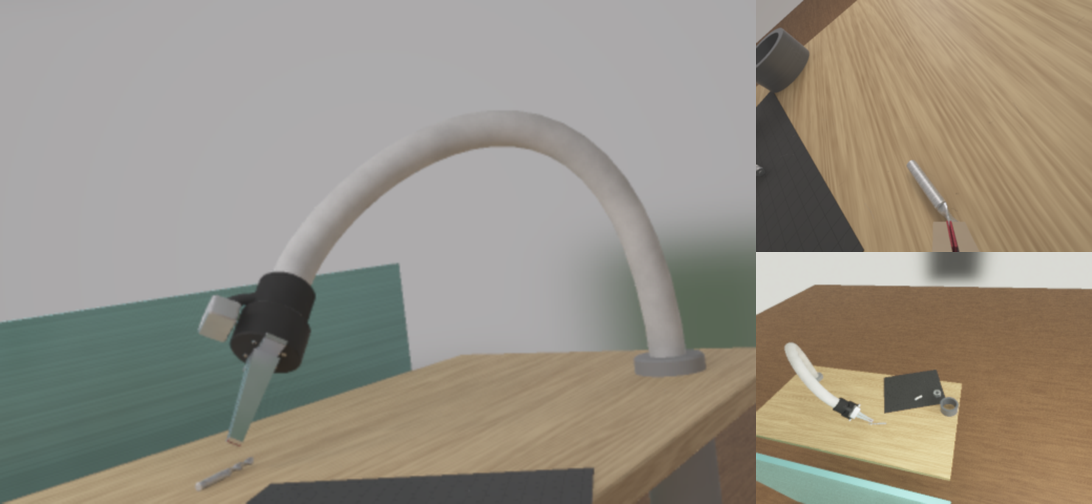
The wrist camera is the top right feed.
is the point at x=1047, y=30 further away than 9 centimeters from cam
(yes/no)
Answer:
Yes.
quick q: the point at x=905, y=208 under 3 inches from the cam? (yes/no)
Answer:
No.
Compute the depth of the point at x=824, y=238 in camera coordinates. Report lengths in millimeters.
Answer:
~181 millimeters.
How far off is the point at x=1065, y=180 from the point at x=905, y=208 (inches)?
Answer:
~4.0 inches.
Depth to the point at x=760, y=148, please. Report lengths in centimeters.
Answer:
~30.8 centimeters.
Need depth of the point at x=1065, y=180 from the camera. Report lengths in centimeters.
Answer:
~12.1 centimeters.
